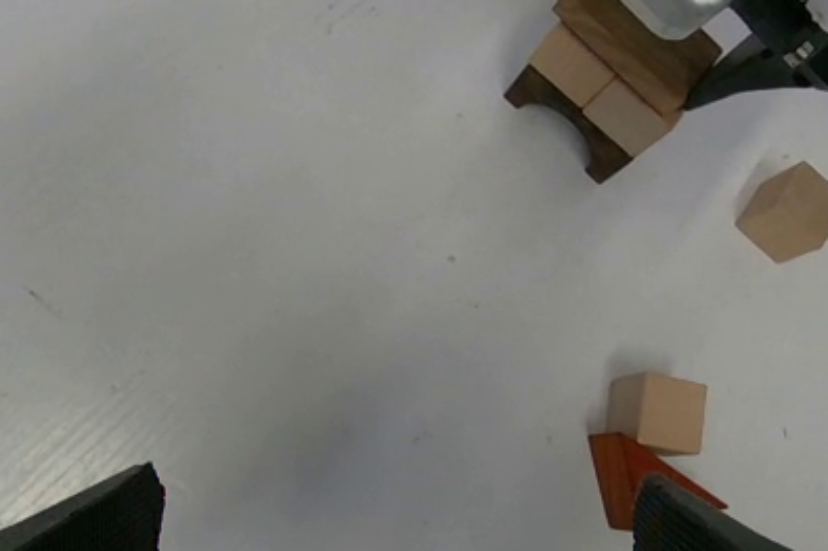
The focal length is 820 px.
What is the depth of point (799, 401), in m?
0.388
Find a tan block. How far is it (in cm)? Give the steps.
Position in the image: (560, 59)
Opposite edges: (543, 42), (599, 93)
Size in pixels = √((599 - 543)² + (93 - 42)²) = 76 px
True size ≈ 3.0 cm
Distance = focal length × true size / size in pixels = 820 × 3.0 / 76 = 32.4 cm
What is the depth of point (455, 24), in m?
0.361
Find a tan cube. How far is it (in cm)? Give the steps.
Position in the image: (659, 409)
Opposite edges: (608, 407), (704, 418)
Size in pixels = √((704 - 608)² + (418 - 407)²) = 97 px
True size ≈ 4.0 cm
Distance = focal length × true size / size in pixels = 820 × 4.0 / 97 = 33.8 cm
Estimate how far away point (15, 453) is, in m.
0.296
